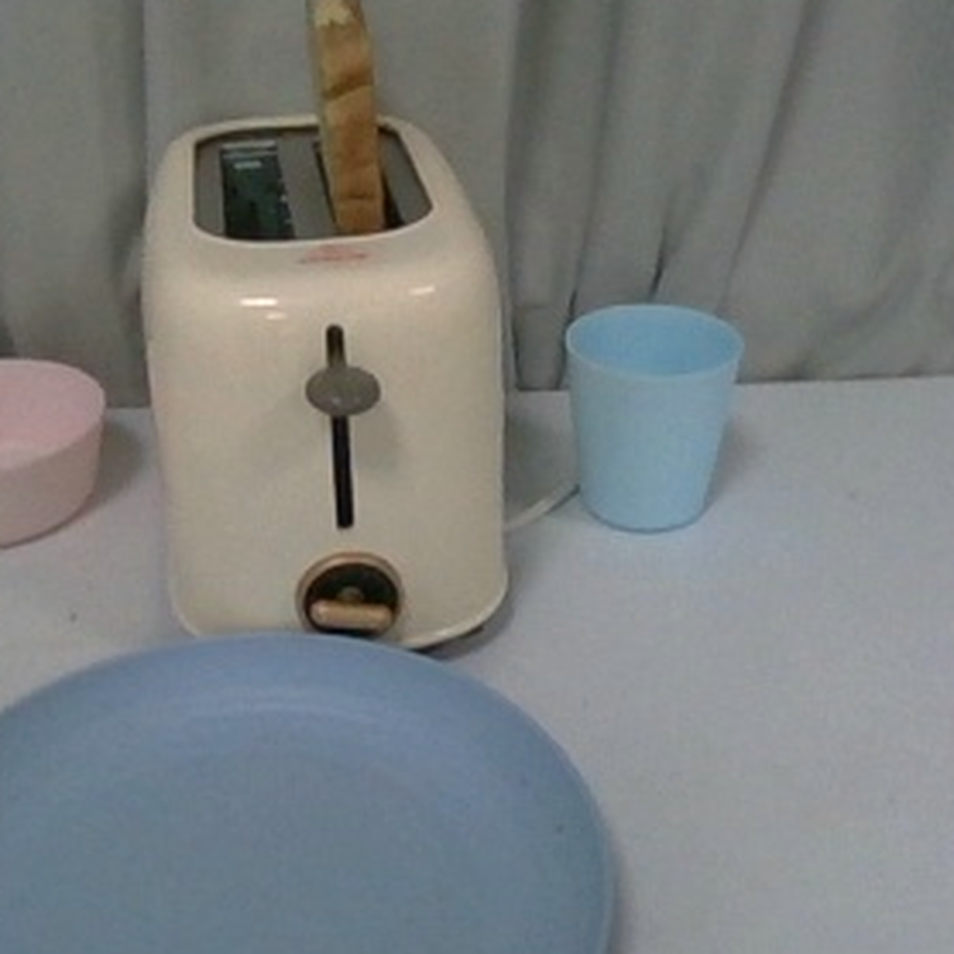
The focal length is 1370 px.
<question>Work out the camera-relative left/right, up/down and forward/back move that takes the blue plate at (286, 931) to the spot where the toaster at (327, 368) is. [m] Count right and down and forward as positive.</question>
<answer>[0.012, -0.176, 0.039]</answer>
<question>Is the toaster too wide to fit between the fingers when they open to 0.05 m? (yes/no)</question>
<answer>Yes.</answer>
